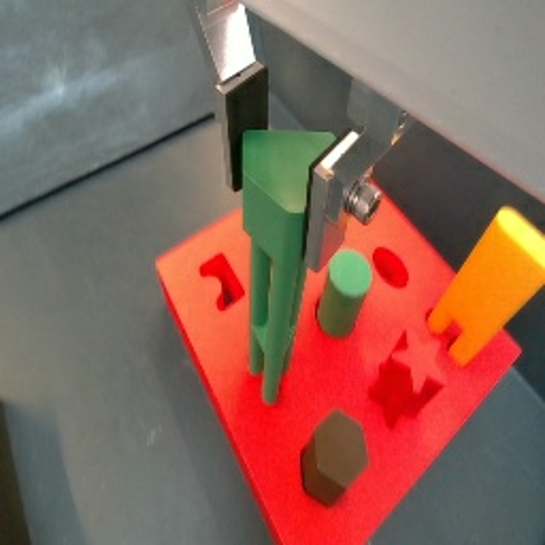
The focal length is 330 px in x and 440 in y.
| the spot at pixel [529, 452] observed depth (centimeters) | 28.9 |
| the spot at pixel [260, 98] observed depth (centimeters) | 15.0 |
| the spot at pixel [296, 237] observed depth (centimeters) | 13.5 |
| the spot at pixel [354, 307] observed depth (centimeters) | 24.6 |
| the spot at pixel [92, 94] observed depth (centimeters) | 40.5 |
